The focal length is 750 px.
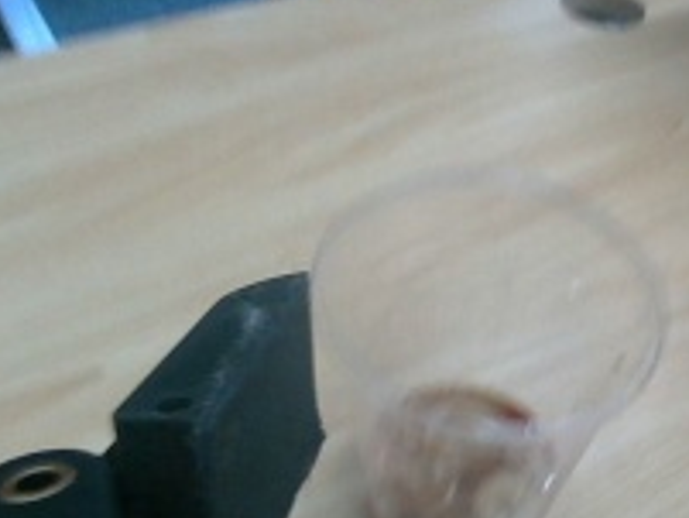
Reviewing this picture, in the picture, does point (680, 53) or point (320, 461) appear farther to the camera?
point (680, 53)

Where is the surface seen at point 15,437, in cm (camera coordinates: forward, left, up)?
(23.9, 9.6, -5.4)

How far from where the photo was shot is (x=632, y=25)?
0.402 metres

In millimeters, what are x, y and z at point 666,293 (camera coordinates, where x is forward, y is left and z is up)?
(266, -122, -13)

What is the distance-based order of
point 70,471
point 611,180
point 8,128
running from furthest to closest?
1. point 8,128
2. point 611,180
3. point 70,471

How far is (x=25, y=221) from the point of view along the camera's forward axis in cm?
30.4

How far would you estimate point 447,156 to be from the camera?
32.5 cm

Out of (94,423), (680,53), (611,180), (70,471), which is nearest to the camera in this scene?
(70,471)

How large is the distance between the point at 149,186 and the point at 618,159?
0.653 ft

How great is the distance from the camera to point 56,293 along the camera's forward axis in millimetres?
278

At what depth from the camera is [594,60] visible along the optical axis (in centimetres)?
37.8

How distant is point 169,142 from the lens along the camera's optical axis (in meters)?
0.335

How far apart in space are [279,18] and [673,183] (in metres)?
0.220

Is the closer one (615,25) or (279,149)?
(279,149)

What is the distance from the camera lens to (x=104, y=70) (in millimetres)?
374

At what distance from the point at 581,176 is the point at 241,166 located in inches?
5.65

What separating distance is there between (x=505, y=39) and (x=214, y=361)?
1.148 ft

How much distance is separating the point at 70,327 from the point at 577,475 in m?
0.174

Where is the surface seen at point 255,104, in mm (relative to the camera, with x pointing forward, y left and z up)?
(354, 38, 69)

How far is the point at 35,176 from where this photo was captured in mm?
322

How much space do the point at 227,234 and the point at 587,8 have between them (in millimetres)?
256

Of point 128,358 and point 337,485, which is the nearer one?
point 337,485

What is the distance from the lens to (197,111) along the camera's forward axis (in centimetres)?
35.0
